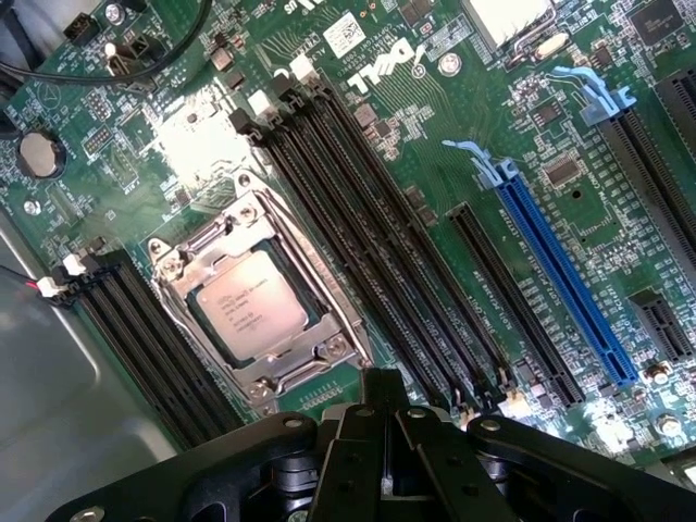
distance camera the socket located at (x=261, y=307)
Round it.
19 cm

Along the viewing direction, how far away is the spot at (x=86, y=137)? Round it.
20 cm

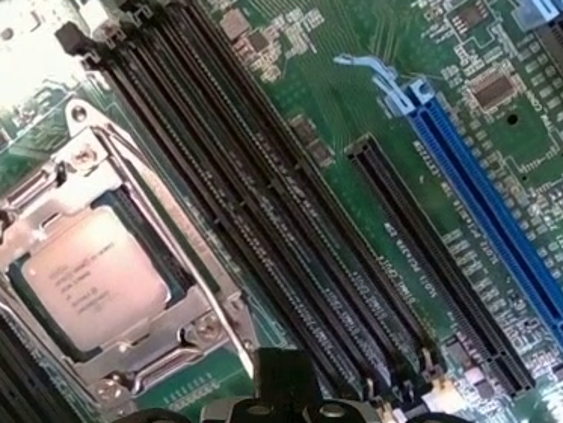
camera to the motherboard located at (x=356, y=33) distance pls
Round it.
17 cm

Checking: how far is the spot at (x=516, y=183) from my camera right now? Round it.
18 cm

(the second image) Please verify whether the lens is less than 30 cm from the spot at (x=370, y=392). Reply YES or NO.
YES

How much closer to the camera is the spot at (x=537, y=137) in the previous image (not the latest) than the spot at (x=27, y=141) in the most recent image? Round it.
4 cm

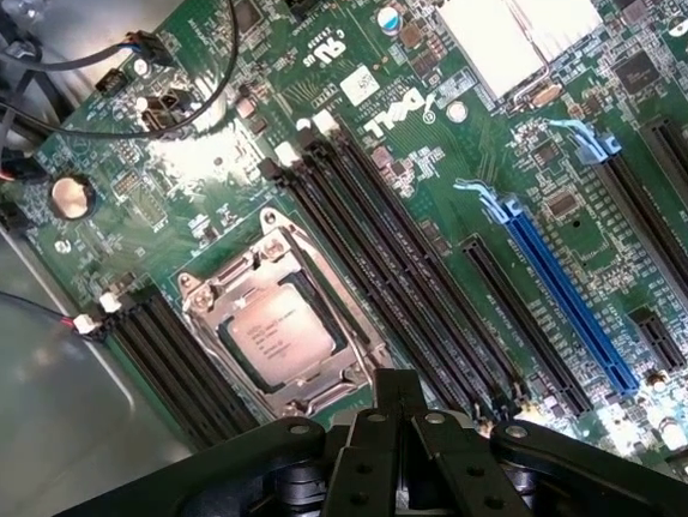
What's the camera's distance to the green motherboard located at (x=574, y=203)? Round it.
19 cm

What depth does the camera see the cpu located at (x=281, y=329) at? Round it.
22 cm

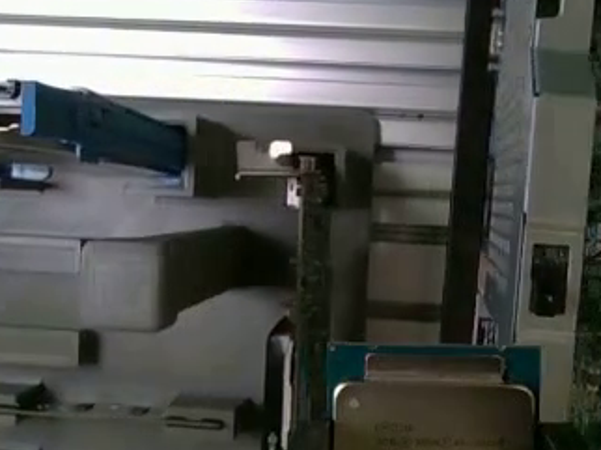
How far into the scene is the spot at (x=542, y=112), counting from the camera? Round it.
19 cm

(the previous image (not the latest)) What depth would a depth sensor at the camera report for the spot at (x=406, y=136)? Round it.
20 cm

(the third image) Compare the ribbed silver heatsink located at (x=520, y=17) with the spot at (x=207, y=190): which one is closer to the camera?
the ribbed silver heatsink located at (x=520, y=17)

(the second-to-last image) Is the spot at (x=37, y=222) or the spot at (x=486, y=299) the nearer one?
the spot at (x=486, y=299)

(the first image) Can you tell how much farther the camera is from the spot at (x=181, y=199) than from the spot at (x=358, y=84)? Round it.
3 cm

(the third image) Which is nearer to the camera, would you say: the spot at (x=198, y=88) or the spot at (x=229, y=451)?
the spot at (x=229, y=451)

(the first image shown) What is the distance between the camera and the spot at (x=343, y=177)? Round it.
17 cm

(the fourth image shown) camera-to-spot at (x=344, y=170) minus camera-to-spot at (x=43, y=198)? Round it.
-5 cm

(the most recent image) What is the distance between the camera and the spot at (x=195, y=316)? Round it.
38 cm

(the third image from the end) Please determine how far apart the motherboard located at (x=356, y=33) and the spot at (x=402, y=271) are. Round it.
7 cm

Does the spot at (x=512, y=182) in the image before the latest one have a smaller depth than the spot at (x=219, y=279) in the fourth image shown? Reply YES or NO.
YES

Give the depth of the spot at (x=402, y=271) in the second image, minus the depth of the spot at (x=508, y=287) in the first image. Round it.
3 cm

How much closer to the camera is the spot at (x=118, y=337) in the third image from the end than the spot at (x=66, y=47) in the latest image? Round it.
19 cm

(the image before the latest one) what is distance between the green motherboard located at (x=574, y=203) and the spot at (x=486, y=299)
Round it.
5 cm

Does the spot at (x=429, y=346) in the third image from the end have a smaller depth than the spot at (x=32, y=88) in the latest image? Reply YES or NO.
YES

